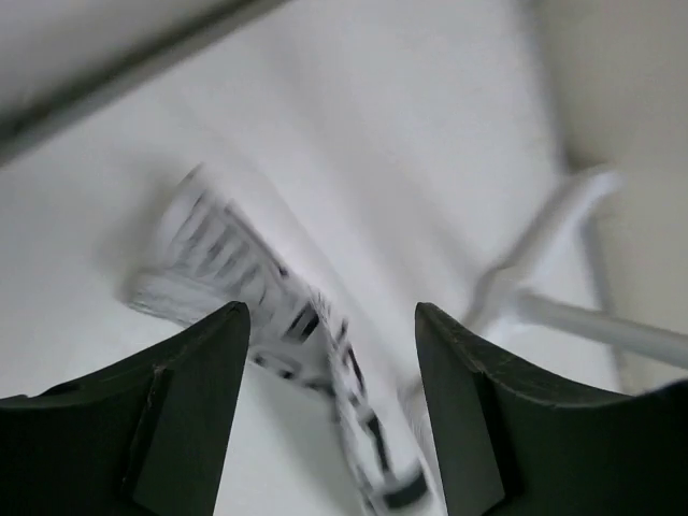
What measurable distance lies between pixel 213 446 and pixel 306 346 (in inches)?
6.42

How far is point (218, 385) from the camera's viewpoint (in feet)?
0.381

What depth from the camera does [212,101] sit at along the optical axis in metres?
0.218

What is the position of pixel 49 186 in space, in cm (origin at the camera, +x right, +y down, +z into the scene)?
(-13.4, -3.5, 18.7)

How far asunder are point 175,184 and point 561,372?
1.503 ft

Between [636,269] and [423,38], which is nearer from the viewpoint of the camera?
[423,38]

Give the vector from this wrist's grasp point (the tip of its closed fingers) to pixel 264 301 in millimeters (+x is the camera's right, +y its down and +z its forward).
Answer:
(-44, 6, 105)

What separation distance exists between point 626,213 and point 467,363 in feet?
1.519

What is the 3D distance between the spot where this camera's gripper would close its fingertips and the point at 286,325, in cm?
12.1

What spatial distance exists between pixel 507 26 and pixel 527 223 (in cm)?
16.5

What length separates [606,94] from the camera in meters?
0.384

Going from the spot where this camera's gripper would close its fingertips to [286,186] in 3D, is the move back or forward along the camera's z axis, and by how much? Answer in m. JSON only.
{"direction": "forward", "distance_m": 0.100}

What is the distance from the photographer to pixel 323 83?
250 millimetres

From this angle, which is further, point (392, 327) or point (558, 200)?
point (558, 200)

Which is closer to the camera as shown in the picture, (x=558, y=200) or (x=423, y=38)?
(x=423, y=38)

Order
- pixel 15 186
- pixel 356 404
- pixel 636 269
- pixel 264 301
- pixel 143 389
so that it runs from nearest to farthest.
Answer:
pixel 143 389 < pixel 15 186 < pixel 264 301 < pixel 356 404 < pixel 636 269

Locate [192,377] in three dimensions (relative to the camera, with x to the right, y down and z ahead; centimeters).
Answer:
(-3.6, 2.6, 9.7)

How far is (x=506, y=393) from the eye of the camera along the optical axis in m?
0.068

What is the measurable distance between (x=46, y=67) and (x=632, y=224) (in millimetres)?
521

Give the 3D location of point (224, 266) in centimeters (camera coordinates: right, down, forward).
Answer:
(-7.0, 0.1, 23.8)

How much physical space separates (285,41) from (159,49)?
0.220ft

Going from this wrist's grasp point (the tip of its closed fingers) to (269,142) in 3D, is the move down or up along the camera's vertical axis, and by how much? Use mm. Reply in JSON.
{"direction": "up", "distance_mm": 85}

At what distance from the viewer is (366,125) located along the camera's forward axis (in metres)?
0.272

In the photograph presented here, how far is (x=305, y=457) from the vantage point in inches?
11.64

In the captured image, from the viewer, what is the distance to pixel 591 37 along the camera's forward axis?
0.362 metres

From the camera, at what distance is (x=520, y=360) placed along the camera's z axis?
91 millimetres

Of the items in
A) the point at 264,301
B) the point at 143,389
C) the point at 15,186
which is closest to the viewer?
the point at 143,389
